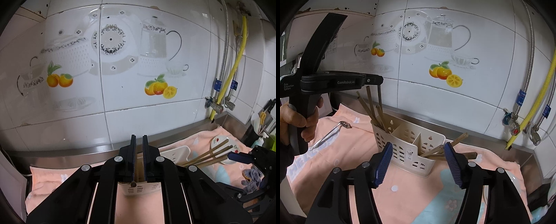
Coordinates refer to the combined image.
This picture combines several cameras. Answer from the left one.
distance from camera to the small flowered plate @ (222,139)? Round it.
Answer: 16 in
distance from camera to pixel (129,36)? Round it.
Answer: 7 in
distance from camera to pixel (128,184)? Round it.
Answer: 7 in
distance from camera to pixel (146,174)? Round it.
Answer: 3 in
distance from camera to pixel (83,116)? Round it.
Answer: 9 in
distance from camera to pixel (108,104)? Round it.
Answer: 9 in
